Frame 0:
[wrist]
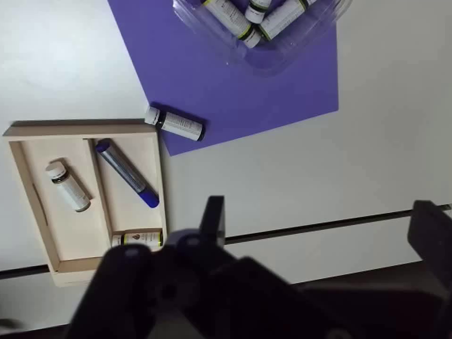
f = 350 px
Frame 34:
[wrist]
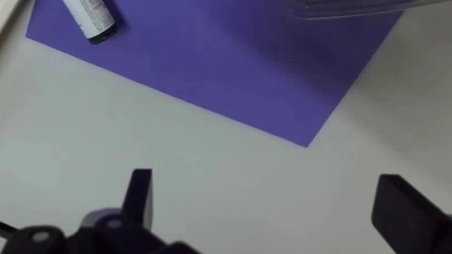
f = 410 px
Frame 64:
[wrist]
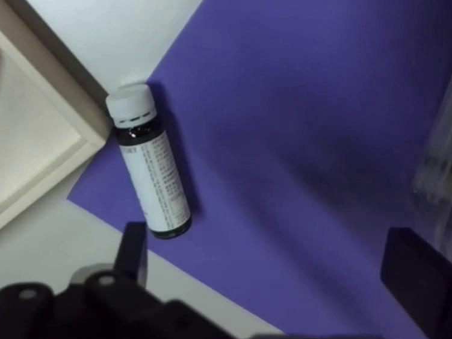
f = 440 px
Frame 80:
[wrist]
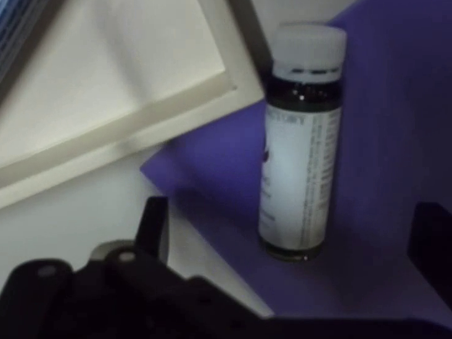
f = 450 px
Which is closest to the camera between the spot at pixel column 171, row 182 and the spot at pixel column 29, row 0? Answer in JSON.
{"estimate": "spot at pixel column 29, row 0"}
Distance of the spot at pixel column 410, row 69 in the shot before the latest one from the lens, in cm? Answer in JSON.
{"estimate_cm": 21.7}
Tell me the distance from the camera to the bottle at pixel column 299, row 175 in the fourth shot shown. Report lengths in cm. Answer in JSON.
{"estimate_cm": 14.7}
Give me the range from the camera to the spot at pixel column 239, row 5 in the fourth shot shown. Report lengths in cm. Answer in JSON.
{"estimate_cm": 14.9}
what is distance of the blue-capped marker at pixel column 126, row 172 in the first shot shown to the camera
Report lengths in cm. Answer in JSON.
{"estimate_cm": 50.7}
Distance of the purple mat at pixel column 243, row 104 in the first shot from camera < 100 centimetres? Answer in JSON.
{"estimate": true}
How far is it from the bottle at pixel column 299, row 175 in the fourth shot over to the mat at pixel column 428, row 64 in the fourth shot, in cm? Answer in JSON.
{"estimate_cm": 5.8}
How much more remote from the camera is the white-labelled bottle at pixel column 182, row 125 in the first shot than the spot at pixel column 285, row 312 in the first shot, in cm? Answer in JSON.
{"estimate_cm": 38.7}
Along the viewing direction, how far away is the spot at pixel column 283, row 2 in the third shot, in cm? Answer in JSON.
{"estimate_cm": 20.3}
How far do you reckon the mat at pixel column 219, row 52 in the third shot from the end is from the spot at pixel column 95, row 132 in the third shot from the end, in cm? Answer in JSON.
{"estimate_cm": 13.0}
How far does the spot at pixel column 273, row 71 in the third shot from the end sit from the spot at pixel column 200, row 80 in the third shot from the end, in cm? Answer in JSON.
{"estimate_cm": 6.0}
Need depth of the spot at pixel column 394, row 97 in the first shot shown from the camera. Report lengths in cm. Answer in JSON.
{"estimate_cm": 50.8}
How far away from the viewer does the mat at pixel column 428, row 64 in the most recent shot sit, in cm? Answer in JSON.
{"estimate_cm": 15.4}
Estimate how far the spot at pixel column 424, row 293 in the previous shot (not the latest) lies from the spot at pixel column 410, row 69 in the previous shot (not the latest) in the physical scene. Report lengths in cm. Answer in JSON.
{"estimate_cm": 11.8}
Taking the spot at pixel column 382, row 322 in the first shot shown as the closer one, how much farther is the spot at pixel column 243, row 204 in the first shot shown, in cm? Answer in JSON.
{"estimate_cm": 51.2}
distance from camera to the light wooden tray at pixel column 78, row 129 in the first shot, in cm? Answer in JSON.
{"estimate_cm": 46.1}
